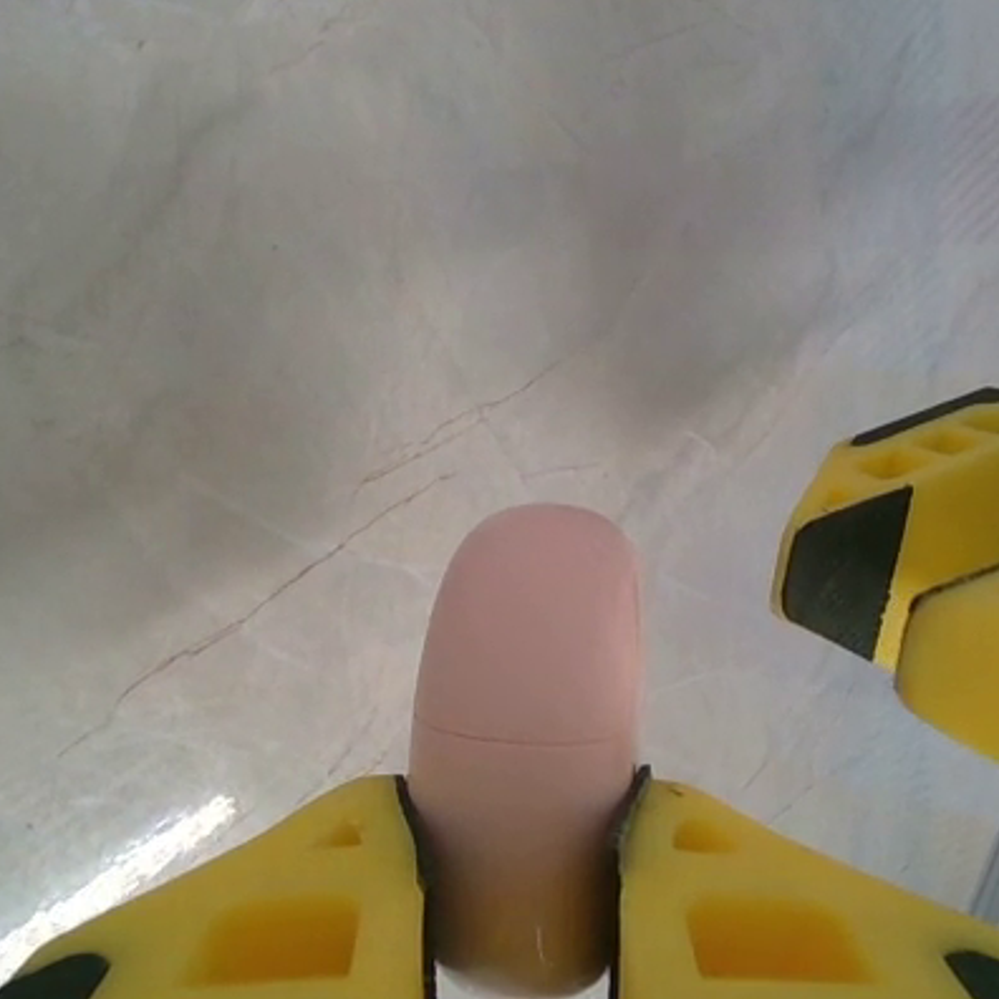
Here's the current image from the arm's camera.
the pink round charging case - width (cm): 1.9
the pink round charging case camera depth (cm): 8.2
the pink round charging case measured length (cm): 4.3
